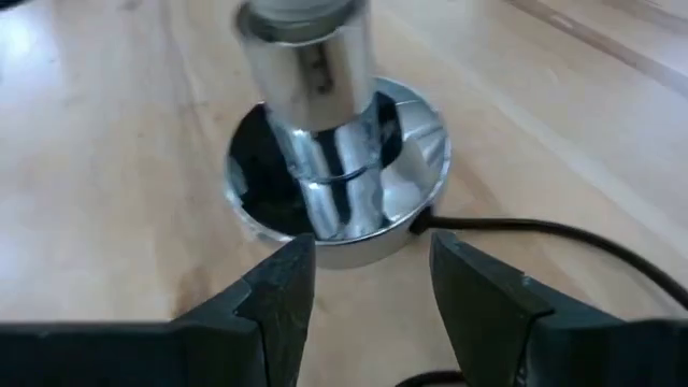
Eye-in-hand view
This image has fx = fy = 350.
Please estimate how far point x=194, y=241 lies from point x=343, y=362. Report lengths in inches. 3.3 inches
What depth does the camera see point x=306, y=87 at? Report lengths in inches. 3.9 inches
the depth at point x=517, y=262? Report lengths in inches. 5.0 inches
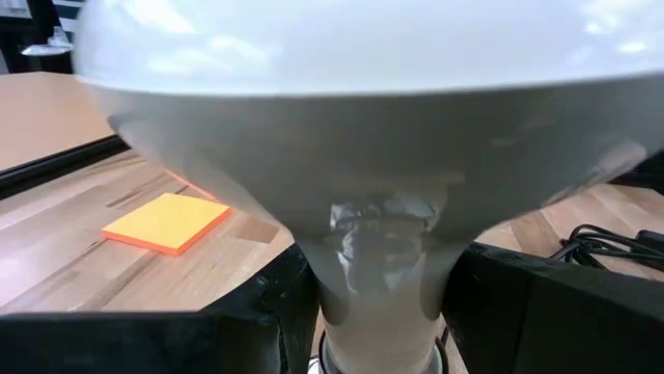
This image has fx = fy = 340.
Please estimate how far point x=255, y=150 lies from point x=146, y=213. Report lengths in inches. 11.5 inches
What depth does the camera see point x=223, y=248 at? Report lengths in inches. 10.7 inches
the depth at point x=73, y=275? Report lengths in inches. 9.2 inches
